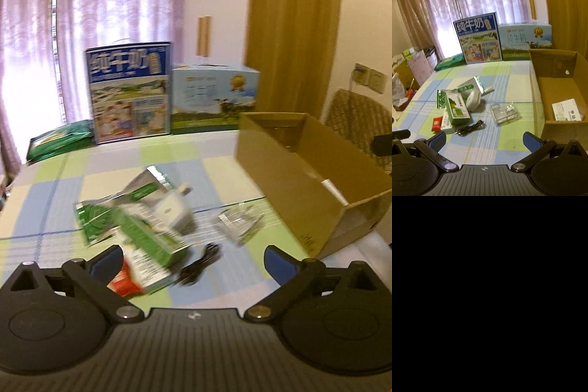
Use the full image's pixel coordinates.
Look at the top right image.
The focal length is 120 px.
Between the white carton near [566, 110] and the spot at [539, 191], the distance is 0.289 meters.
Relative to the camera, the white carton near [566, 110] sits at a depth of 0.262 meters.
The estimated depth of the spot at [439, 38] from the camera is 1.431 meters.
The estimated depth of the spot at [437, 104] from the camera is 0.441 meters.
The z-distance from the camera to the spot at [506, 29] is 0.505 meters.
